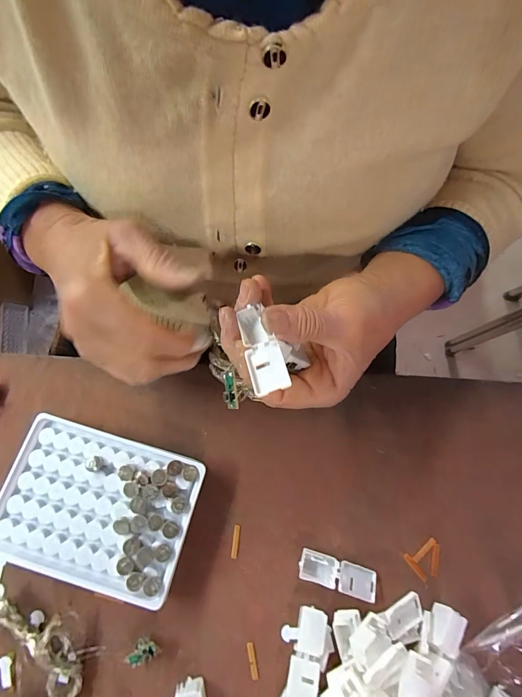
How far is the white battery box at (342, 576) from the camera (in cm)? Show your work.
Opposite edges: (298, 561), (376, 589)
Real span: about 5.9 cm
Span in the image = sqrt((376 - 298)^2 + (589 - 561)^2) = 83 px
Focal length: about 360 px
Distance from the camera = focal length * real span / span in the image = 360 * 5.9 / 83 = 25.6 cm
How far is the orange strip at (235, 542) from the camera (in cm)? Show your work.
Opposite edges: (237, 524), (233, 559)
Real span: about 2.6 cm
Span in the image = sqrt((237 - 233)^2 + (559 - 524)^2) = 35 px
Distance from the camera = focal length * real span / span in the image = 360 * 2.6 / 35 = 26.7 cm
